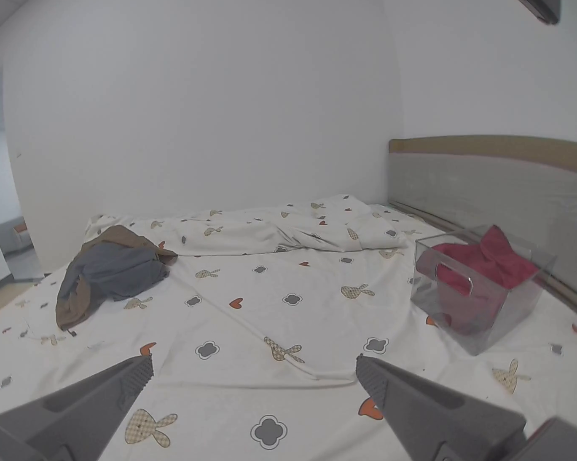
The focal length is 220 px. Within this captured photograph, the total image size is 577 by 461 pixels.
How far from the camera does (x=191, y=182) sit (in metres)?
1.239

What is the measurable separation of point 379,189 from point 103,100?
6.229 ft

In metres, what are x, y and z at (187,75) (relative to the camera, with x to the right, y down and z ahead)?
(-0.548, -0.929, 1.051)

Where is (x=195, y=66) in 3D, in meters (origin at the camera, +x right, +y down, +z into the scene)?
(-0.496, -0.974, 1.044)

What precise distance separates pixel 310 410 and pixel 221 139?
1.299 m

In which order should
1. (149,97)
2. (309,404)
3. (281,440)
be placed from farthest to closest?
(149,97)
(309,404)
(281,440)

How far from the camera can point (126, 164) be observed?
3.731 feet

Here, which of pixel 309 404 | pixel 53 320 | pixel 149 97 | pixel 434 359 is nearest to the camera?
pixel 309 404

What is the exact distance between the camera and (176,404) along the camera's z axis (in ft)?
0.807

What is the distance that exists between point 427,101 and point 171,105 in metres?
1.475

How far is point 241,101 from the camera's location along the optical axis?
3.781 ft

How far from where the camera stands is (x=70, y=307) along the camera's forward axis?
435mm

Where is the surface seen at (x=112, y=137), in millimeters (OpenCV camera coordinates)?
(-1088, -629, 1071)

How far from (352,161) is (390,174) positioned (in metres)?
0.259

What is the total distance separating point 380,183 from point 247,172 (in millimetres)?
865

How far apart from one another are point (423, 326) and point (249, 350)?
347 mm

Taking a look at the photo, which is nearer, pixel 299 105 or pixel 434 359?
pixel 434 359

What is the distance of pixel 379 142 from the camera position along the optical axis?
1.358m

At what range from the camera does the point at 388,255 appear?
0.724m

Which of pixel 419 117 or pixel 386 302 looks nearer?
pixel 386 302

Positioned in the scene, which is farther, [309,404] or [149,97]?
[149,97]

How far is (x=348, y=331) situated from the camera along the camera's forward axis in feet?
1.335

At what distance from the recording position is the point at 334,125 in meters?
1.282
